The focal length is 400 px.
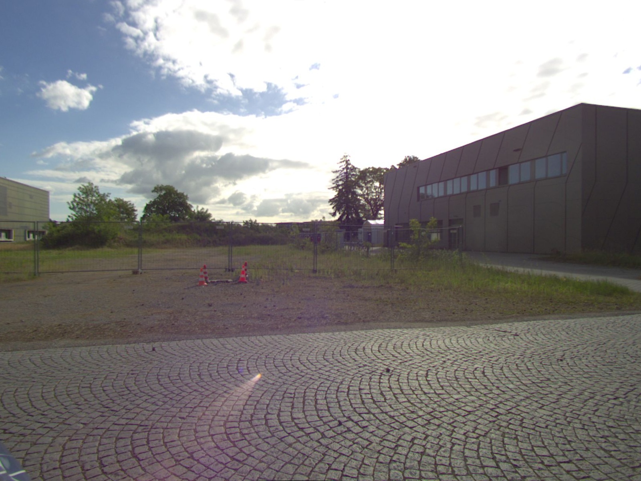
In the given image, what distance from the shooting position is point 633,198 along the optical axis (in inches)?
1130

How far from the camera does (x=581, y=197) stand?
27.5 m

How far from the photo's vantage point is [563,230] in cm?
2843

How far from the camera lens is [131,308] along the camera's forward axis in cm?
844

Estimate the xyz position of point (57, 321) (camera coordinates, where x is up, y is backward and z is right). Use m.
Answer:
(-1.46, -7.18, -4.87)

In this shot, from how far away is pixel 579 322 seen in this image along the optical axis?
737 centimetres

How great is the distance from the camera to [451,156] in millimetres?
40696

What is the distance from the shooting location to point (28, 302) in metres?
9.14

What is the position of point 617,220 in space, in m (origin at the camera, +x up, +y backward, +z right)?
(1.35, -28.08, 20.07)

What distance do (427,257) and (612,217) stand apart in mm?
16151

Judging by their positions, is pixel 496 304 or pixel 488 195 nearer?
pixel 496 304

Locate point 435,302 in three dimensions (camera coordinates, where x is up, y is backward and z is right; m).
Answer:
(-1.44, -9.73, 2.74)

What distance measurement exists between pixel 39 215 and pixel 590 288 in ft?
278

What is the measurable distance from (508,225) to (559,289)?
76.8 ft

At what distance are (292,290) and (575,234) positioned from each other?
2441 cm

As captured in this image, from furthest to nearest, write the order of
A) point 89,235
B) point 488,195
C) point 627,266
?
point 89,235 > point 488,195 > point 627,266

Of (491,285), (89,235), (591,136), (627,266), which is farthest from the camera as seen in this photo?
(89,235)

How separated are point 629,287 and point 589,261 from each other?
12.2 meters

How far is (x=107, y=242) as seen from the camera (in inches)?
1906

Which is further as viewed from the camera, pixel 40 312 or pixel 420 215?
pixel 420 215

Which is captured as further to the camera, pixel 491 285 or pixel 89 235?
pixel 89 235

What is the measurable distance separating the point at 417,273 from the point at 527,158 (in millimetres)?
20902

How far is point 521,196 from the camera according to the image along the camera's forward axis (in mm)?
32131
